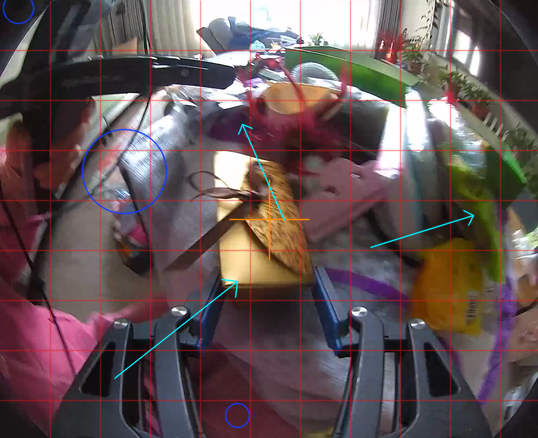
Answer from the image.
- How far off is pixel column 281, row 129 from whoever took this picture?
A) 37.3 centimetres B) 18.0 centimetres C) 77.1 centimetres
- B
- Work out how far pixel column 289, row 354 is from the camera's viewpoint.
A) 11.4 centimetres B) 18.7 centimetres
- A
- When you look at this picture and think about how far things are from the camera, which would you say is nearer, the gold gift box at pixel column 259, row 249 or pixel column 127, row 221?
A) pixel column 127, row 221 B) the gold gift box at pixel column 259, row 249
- B
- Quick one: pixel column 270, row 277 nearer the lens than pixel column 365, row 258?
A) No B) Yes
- B
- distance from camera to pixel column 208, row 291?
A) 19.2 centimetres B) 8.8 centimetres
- B
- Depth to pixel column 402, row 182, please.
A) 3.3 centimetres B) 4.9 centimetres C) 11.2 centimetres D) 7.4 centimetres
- C
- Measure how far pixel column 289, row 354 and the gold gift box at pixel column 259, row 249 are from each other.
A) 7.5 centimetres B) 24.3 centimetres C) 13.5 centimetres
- A
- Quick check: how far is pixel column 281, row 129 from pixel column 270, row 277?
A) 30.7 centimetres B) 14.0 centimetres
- B
